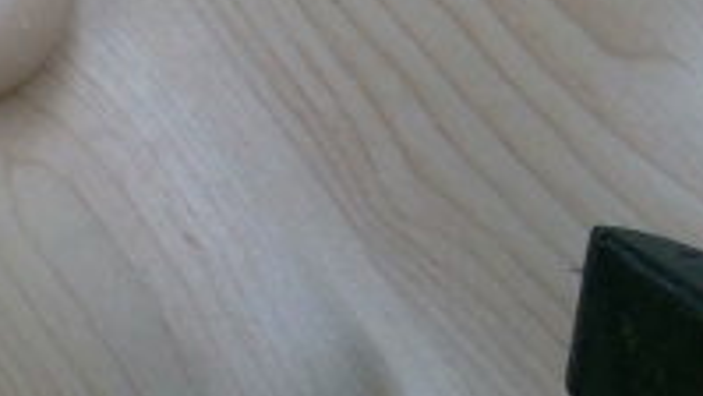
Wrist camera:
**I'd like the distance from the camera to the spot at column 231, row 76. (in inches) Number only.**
6

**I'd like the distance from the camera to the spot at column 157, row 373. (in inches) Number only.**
5

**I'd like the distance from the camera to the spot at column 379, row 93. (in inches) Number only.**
6

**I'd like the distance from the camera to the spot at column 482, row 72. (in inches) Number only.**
6

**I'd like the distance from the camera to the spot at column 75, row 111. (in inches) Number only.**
5

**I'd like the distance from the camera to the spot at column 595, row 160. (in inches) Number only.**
6

